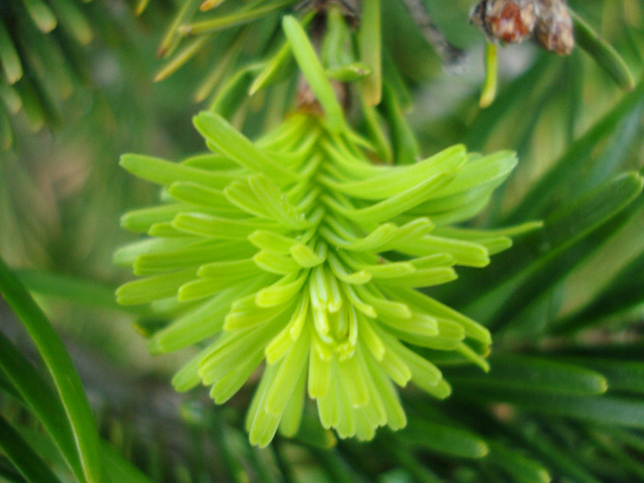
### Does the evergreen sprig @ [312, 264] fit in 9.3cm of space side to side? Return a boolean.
True

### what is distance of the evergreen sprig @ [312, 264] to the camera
0.06m.

